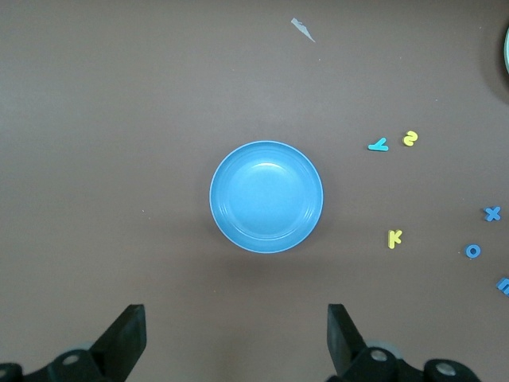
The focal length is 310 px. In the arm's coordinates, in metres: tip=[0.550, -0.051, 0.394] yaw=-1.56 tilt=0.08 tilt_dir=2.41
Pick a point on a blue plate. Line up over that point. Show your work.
Blue plate: pixel (266, 197)
Spot straight below the gripper: (263, 196)
Error right in the picture ≈ 0.004 m
Error up in the picture ≈ -0.003 m
Picture right, in the arm's axes = (cos(yaw), sin(yaw)) = (cos(-1.56), sin(-1.56)) = (0.011, -1.000)
Picture up, in the arm's axes = (-sin(yaw), cos(yaw)) = (1.000, 0.011)
Move = error right · picture right + error up · picture up = 0.004 · (0.011, -1.000) + (-0.003) · (1.000, 0.011) = (-0.003, -0.004) m
New position = tip + move = (0.550, -0.051) + (-0.003, -0.004) = (0.547, -0.055) m
Distance to move = √((-0.003)² + (-0.004)²) = 0.005 m
Lined up already (within 0.02 m)? 0.005 < 0.02, so yes
